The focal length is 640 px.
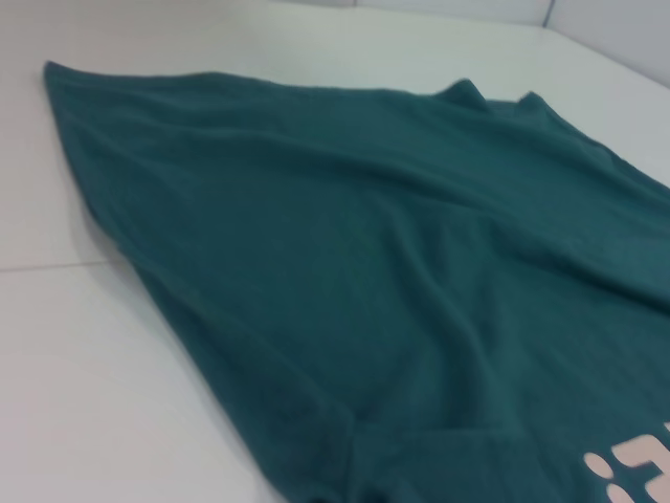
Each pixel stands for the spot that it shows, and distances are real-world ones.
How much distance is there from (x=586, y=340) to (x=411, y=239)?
4.68 inches

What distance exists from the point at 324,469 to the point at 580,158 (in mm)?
434

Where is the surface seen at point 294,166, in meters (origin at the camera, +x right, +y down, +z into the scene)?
(-0.024, -0.065, 0.462)

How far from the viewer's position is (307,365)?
29.8cm

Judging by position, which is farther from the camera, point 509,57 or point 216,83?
point 509,57

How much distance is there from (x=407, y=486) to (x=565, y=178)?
389 millimetres

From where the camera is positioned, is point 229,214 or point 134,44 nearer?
point 229,214

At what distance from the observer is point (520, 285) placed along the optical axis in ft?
1.299

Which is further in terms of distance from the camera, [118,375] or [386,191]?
[386,191]

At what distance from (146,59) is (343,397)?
0.432 meters

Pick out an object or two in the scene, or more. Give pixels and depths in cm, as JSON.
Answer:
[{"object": "shirt", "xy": [398, 272], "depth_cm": 37.8}]

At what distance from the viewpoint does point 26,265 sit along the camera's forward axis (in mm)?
322

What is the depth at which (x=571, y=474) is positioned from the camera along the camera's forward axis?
10.86 inches

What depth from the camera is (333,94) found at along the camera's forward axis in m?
0.596

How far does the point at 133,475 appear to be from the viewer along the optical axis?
236 mm

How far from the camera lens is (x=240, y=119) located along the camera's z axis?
1.651 feet

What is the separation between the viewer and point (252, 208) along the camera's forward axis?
0.405 metres

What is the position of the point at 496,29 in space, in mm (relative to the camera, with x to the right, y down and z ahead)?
(267, -358, 1018)
